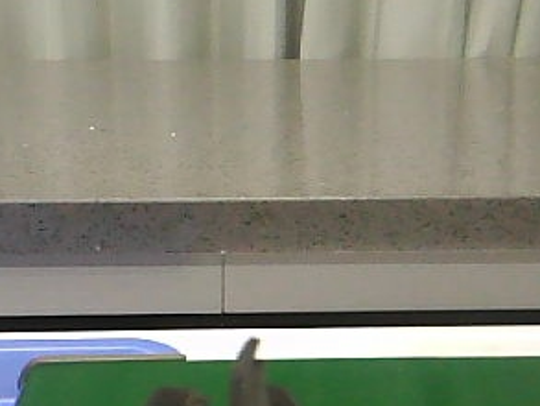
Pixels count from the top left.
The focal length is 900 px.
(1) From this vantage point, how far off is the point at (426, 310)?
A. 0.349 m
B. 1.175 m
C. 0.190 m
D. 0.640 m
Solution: D
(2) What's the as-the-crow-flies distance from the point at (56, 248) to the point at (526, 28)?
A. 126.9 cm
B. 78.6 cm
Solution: B
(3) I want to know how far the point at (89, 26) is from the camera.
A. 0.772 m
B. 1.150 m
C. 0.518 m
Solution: B
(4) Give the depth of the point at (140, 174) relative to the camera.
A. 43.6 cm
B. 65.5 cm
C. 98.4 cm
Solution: B
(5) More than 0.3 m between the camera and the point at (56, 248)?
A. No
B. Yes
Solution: B
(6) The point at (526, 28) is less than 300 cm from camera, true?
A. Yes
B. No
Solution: A
